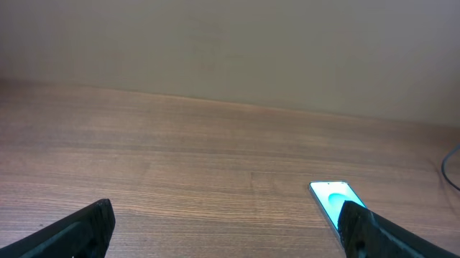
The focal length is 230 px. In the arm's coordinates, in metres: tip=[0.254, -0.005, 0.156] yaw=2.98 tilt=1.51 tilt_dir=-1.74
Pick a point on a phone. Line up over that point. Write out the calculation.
Phone: pixel (331, 193)
Where the gripper would land: below the picture
Error right in the picture ≈ 0.182 m
Error up in the picture ≈ 0.197 m
Picture right, in the arm's axes = (cos(yaw), sin(yaw)) = (cos(2.98), sin(2.98)) = (-0.987, 0.161)
Picture up, in the arm's axes = (-sin(yaw), cos(yaw)) = (-0.161, -0.987)
Move = error right × picture right + error up × picture up = 0.182 × (-0.987, 0.161) + 0.197 × (-0.161, -0.987) = (-0.211, -0.165) m
Goal = tip + move = (0.254, -0.005) + (-0.211, -0.165) = (0.043, -0.170) m
Distance to move = √((-0.211)² + (-0.165)²) = 0.268 m
Lined up already (within 0.02 m)? 0.268 ≥ 0.02, so no
